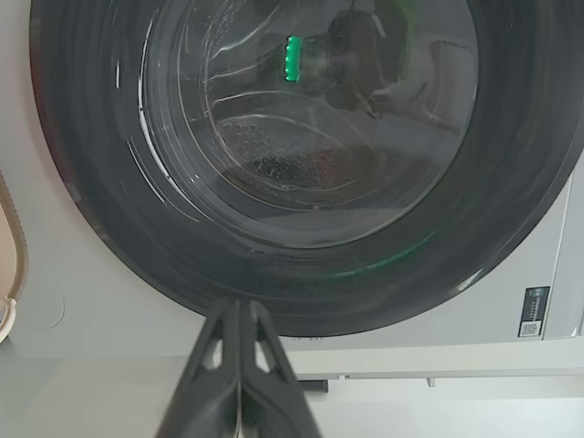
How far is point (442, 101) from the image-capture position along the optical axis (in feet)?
1.40

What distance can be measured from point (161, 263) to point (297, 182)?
0.16m

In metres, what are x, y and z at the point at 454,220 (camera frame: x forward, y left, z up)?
(0.433, -0.149, -0.003)

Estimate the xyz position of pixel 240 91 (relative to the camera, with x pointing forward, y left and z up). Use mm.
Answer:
(450, 50, 123)

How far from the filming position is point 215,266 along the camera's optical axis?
44.4 cm

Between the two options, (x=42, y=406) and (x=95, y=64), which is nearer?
(x=95, y=64)

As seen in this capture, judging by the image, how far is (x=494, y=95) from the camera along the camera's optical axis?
40.4cm

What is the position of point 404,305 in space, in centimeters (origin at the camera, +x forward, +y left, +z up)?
(45.3, -11.2, -8.6)

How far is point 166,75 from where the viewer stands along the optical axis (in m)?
0.41

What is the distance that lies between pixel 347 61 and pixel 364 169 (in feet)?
0.33

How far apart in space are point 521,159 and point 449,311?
17.8cm

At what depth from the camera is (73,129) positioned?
1.308ft

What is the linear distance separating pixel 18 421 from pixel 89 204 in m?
0.36

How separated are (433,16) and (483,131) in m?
0.11

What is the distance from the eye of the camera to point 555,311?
49.2cm

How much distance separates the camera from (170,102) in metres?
0.42

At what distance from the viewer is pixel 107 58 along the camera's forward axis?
1.267 ft

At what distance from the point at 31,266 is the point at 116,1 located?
0.996 ft

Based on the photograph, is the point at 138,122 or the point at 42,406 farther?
the point at 42,406

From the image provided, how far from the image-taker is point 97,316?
0.51 metres
